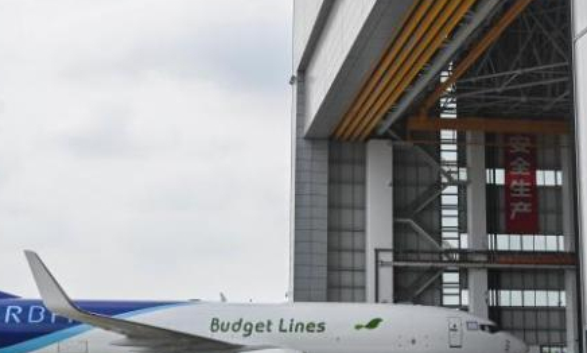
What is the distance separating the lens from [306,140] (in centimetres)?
4562

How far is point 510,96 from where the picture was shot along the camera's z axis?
41.6 meters

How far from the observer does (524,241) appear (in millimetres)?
47489

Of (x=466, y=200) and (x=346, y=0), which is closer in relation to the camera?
(x=346, y=0)

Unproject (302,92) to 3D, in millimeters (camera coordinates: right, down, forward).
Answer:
(477, -4385, 45751)

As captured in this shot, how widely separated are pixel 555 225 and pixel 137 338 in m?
29.2

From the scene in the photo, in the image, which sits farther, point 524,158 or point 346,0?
point 524,158

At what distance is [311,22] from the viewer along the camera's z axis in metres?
39.5

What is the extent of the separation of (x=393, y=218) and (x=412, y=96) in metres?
9.80

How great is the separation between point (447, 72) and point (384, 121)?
659 centimetres

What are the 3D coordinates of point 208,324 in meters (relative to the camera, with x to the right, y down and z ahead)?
(-2.73, 4.75, 28.42)

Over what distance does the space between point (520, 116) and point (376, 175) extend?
819 centimetres

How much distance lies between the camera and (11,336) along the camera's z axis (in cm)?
2799

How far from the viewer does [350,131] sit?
44378 millimetres

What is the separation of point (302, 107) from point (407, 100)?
26.0ft

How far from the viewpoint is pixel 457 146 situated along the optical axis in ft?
155

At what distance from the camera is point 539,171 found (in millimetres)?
48483

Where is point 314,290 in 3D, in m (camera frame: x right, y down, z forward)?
(1.06, 5.72, 43.95)

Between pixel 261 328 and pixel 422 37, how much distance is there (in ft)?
38.4

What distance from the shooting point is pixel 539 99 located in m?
40.2
